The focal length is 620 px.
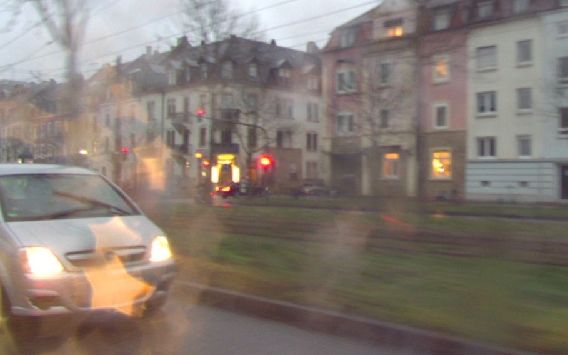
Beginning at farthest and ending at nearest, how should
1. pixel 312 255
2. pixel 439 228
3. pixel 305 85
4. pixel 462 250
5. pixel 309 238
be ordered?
pixel 305 85 → pixel 439 228 → pixel 309 238 → pixel 462 250 → pixel 312 255

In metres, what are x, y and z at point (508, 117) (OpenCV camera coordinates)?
(15.10, -3.94, 40.23)

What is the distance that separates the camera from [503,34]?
133ft

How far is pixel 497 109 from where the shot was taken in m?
40.9

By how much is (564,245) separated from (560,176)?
28563 millimetres

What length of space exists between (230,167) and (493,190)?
28.4m

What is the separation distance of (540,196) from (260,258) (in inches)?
1300

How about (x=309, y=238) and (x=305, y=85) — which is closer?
(x=309, y=238)

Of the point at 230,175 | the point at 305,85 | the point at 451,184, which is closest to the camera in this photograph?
the point at 451,184

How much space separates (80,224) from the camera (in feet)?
23.2

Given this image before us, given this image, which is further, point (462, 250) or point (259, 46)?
point (259, 46)

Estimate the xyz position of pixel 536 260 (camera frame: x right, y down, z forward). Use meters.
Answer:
(3.91, 1.26, 9.25)

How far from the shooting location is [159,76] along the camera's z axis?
76.9 m

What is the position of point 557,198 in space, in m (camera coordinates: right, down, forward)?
(17.24, 1.32, 37.50)

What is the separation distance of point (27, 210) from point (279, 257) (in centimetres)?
356

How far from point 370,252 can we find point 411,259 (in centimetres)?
102

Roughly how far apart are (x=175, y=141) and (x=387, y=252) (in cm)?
6466

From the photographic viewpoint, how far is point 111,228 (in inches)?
278

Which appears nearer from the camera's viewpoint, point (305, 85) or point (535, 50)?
point (535, 50)

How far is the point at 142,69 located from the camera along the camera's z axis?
79.0 metres

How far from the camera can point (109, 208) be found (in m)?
7.51

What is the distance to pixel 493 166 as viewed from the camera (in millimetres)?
41074

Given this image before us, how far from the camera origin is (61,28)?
12839 millimetres
